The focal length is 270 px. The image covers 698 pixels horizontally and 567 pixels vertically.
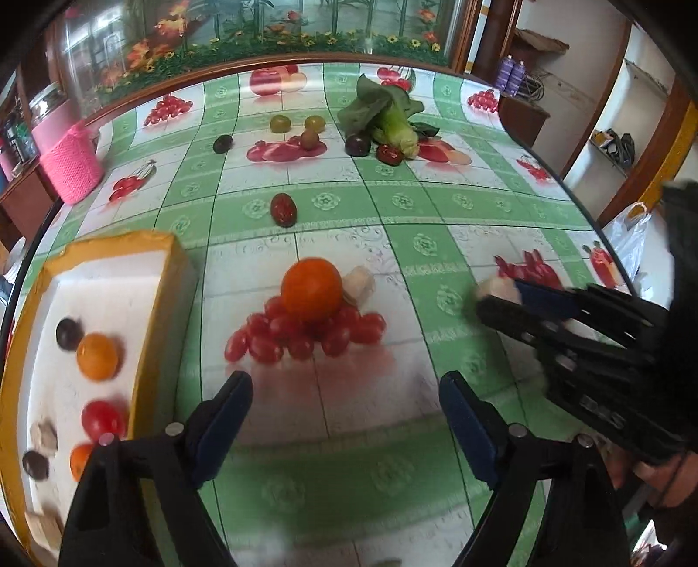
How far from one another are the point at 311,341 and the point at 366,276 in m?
0.049

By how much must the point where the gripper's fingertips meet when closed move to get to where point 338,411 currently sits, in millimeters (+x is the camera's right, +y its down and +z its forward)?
(-3, 24, 3)

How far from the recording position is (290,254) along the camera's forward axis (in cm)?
18.1

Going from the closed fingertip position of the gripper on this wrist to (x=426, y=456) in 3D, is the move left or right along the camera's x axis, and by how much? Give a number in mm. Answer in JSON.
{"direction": "right", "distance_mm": 45}

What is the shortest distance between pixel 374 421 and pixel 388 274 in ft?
0.314

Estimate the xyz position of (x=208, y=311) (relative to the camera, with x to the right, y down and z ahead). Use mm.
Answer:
(-86, 7, 154)

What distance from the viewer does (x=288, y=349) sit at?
14.8 cm

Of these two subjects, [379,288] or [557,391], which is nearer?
[557,391]

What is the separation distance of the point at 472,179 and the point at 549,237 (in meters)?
0.111

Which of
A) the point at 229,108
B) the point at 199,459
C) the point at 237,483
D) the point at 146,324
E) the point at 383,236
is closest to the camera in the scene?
the point at 199,459

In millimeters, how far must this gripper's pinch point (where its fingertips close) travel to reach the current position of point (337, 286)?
44

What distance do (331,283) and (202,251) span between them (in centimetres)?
10.9

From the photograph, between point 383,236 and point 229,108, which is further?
point 229,108

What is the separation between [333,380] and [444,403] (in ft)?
0.202

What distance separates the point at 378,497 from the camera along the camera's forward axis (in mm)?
111

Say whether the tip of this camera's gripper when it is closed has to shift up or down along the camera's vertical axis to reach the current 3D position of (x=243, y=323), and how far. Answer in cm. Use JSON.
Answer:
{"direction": "up", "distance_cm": 2.1}

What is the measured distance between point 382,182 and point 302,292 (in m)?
0.154

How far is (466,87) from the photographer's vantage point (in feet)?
1.114

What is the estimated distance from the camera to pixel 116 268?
0.146 metres

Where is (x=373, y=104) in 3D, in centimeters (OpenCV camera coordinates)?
(3.1, -21.0, 22.9)

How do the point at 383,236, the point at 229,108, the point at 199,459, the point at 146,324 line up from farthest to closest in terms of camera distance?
the point at 229,108
the point at 383,236
the point at 146,324
the point at 199,459

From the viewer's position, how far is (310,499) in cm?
10.8

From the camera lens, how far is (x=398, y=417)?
0.440 feet

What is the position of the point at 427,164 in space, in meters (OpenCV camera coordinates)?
(0.093, -0.153, 0.263)

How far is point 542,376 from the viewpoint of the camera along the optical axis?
0.150m

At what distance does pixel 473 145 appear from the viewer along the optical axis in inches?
12.47

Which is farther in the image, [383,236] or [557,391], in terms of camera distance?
[383,236]
